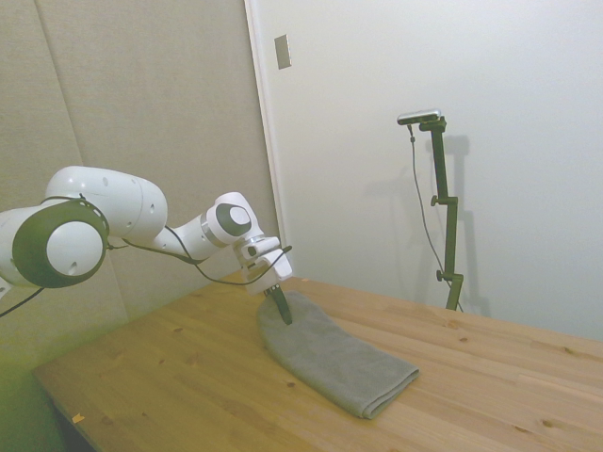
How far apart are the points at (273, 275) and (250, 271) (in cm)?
11.2
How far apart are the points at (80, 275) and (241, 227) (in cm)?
39.3
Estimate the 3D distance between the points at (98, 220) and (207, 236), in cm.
32.2
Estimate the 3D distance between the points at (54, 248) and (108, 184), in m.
0.155
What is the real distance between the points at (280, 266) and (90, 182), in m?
0.421
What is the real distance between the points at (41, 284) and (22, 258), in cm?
4.3
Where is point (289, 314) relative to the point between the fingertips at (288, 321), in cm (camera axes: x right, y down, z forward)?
0.2, -1.7, -0.4
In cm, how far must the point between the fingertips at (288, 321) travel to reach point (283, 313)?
3.0
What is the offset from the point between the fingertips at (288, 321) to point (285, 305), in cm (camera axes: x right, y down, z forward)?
-0.9, -4.0, -0.6
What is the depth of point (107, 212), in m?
0.563
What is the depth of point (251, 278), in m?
0.956
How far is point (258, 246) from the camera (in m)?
0.845
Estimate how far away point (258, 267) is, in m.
0.905
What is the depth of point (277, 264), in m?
0.835
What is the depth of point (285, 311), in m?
0.898
